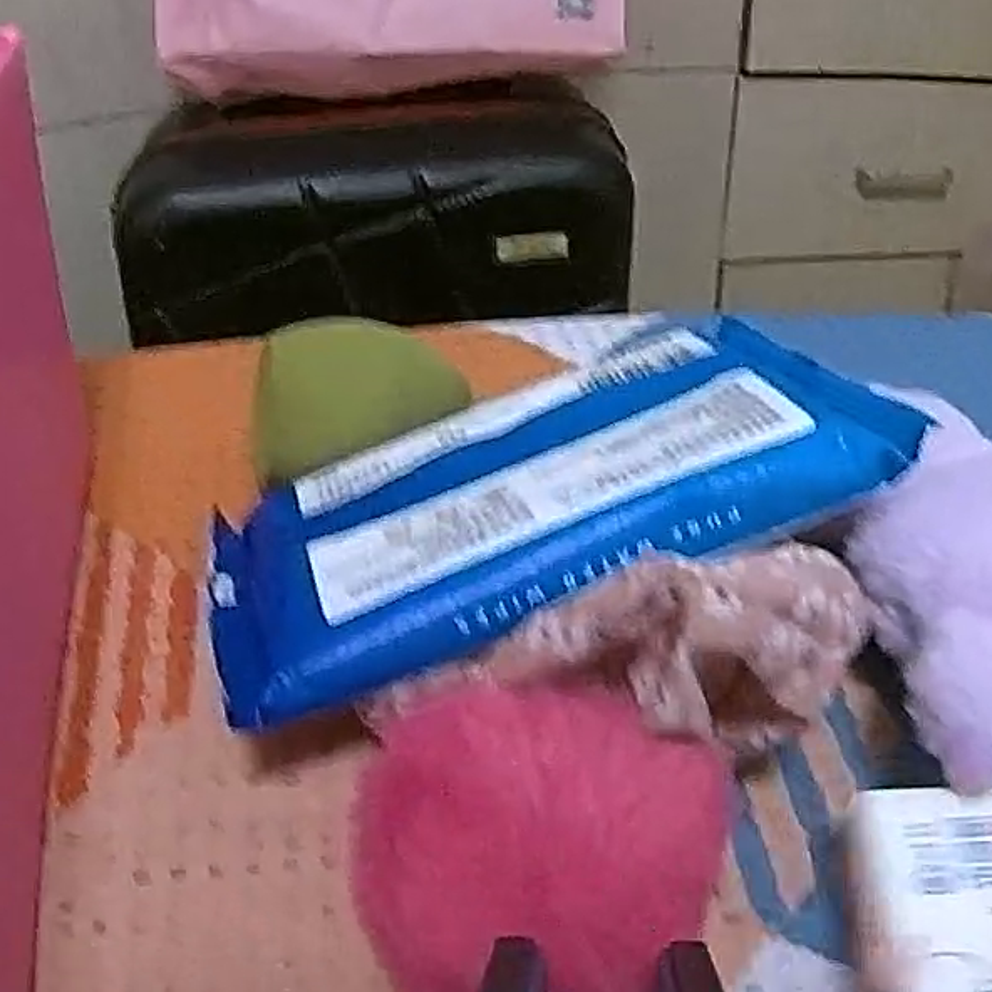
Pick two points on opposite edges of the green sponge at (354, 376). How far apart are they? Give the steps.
Actual size ≈ 4.2 cm
Endpoints: (255, 417), (430, 345)
Apparent size = √((430 − 255)² + (417 − 345)²) = 189 px
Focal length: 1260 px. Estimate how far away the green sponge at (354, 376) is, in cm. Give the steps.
Depth = focal length × actual size / apparent size = 1260 × 4.2 / 189 = 28.0 cm
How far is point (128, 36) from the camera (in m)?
0.819
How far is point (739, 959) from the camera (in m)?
0.202
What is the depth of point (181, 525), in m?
0.272
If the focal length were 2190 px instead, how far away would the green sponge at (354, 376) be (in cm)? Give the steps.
Depth = focal length × actual size / apparent size = 2190 × 4.2 / 189 = 48.7 cm
